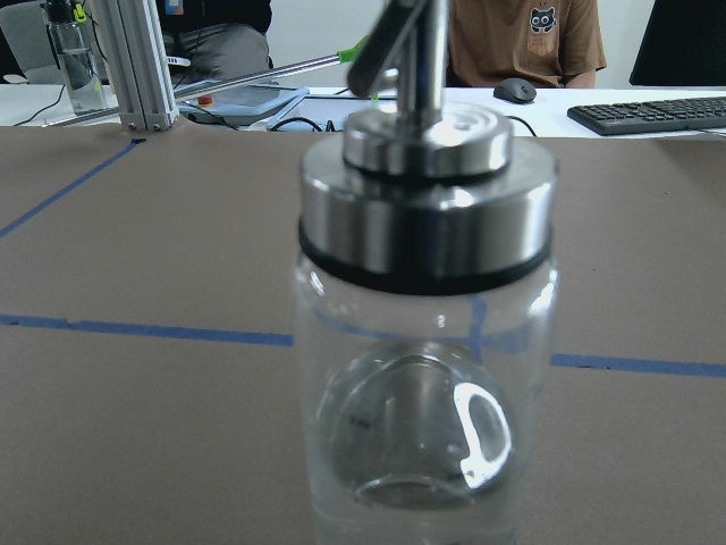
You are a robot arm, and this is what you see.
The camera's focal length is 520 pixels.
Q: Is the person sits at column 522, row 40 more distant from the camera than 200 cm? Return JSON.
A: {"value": false}
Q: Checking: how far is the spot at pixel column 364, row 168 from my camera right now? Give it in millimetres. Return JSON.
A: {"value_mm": 97}
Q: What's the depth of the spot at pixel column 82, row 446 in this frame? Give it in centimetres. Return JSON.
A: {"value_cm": 25.1}
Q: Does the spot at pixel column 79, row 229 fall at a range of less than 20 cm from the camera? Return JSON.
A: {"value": false}
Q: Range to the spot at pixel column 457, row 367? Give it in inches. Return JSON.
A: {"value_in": 5.1}
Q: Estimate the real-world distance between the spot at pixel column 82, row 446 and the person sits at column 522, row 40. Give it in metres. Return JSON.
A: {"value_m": 1.447}
